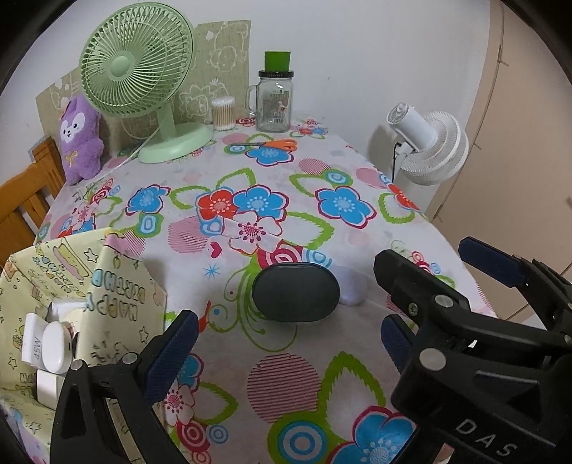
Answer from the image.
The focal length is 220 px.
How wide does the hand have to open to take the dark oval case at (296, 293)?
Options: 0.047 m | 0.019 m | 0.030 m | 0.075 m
0.075 m
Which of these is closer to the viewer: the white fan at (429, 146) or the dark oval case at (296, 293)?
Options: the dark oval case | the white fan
the dark oval case
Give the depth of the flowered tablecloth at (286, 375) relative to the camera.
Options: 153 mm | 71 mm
153 mm
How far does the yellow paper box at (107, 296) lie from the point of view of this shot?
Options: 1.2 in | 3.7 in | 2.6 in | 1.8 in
3.7 in
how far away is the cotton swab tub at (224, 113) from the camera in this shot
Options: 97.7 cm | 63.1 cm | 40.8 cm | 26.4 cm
40.8 cm
